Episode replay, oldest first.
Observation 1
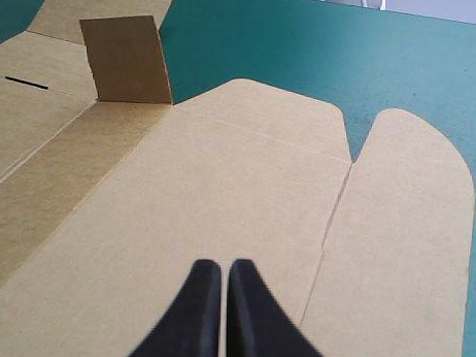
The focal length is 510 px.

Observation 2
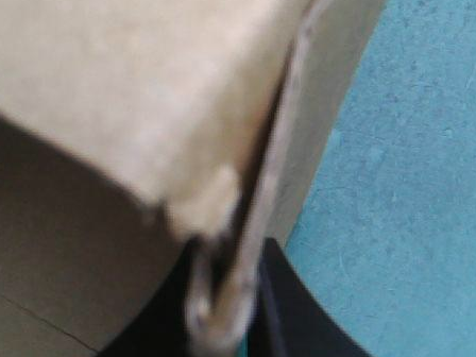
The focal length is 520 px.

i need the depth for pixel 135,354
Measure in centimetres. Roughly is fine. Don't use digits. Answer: Eight centimetres.
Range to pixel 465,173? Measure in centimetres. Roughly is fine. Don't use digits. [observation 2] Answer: Twenty-five centimetres.
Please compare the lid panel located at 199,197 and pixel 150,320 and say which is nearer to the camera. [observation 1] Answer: Pixel 150,320.
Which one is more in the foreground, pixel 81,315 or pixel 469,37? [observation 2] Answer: Pixel 81,315.
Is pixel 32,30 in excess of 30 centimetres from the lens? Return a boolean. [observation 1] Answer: True
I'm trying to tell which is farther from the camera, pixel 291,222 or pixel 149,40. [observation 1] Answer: Pixel 149,40.
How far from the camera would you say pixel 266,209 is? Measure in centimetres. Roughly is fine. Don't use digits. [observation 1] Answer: Forty-one centimetres.
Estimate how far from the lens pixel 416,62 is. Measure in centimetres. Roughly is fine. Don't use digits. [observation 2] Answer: Twenty-seven centimetres.
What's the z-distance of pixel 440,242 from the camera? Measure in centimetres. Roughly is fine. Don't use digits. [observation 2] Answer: Twenty-four centimetres.
